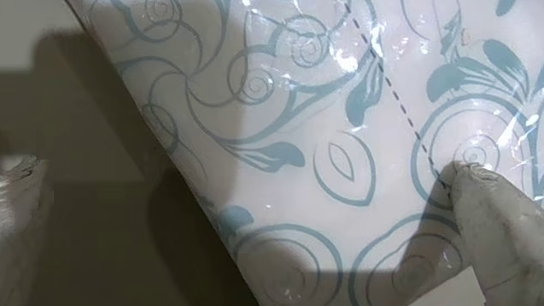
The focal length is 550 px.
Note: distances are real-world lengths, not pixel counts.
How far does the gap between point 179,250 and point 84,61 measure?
0.06 metres

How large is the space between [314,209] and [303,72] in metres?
0.03

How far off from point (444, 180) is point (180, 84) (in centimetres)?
6.6

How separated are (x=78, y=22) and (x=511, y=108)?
0.367 ft

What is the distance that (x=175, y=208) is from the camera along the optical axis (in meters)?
0.15

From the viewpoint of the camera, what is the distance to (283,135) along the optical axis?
12.6 centimetres

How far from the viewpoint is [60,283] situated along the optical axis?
146 mm

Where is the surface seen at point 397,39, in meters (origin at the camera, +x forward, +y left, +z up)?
(0.133, -0.028, 0.026)

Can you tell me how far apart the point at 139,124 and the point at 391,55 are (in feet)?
0.22

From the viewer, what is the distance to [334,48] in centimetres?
12.9

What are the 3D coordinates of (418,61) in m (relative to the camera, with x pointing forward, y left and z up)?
(0.135, -0.033, 0.021)

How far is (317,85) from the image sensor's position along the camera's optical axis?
0.418 ft

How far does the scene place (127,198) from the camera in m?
0.15

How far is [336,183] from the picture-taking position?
12.8 centimetres

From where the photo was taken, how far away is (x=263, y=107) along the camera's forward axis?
12.5 centimetres

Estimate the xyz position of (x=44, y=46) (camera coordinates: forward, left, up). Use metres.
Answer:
(0.145, 0.061, 0.029)

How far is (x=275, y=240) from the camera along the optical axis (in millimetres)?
125
